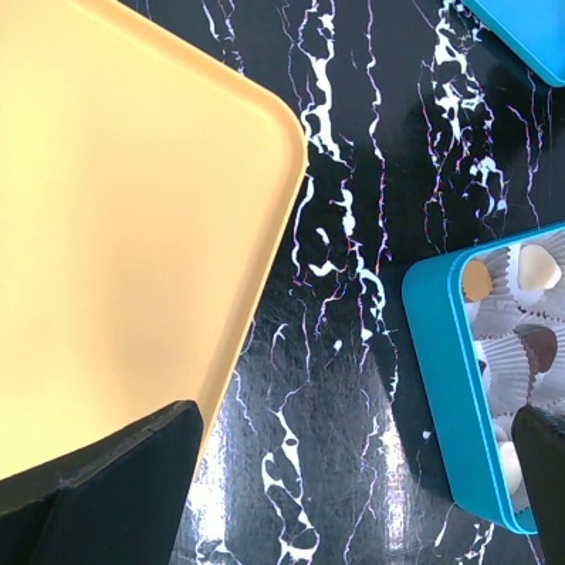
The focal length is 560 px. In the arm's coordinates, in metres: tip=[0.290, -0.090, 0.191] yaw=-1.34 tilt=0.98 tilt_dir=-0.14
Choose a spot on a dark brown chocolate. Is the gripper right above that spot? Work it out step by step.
Dark brown chocolate: at (540, 339)
Where the gripper would land: (210, 385)
Error right in the image ~ 0.223 m
Error up in the image ~ 0.029 m
Image right, in the arm's axes = (cos(yaw), sin(yaw)) = (cos(-1.34), sin(-1.34)) = (0.229, -0.973)
Image up, in the arm's axes = (-sin(yaw), cos(yaw)) = (0.973, 0.229)
Move = error right * image right + error up * image up = 0.223 * (0.229, -0.973) + 0.029 * (0.973, 0.229) = (0.079, -0.210) m
Target = tip + move = (0.290, -0.090) + (0.079, -0.210) = (0.369, -0.300) m
Length of the move = sqrt(0.079**2 + (-0.210)**2) = 0.224 m
Lined up (within 0.02 m)? 0.224 >= 0.02, so no
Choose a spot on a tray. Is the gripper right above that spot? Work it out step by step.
Tray: at (104, 178)
Where the gripper would land: (210, 385)
Error right in the image ~ -0.055 m
Error up in the image ~ 0.106 m
Image right, in the arm's axes = (cos(yaw), sin(yaw)) = (cos(-1.34), sin(-1.34)) = (0.229, -0.973)
Image up, in the arm's axes = (-sin(yaw), cos(yaw)) = (0.973, 0.229)
Move = error right * image right + error up * image up = -0.055 * (0.229, -0.973) + 0.106 * (0.973, 0.229) = (0.091, 0.078) m
Target = tip + move = (0.290, -0.090) + (0.091, 0.078) = (0.381, -0.012) m
Length of the move = sqrt(0.091**2 + 0.078**2) = 0.120 m
Lined up (within 0.02 m)? 0.120 >= 0.02, so no
